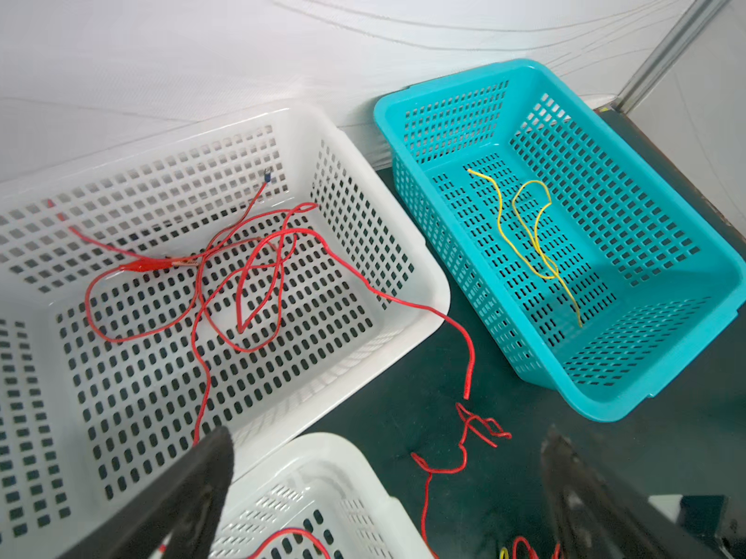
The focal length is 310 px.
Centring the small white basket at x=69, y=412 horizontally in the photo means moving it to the right.
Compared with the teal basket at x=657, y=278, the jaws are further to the left in the image.
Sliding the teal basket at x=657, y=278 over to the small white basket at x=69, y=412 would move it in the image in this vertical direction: down.
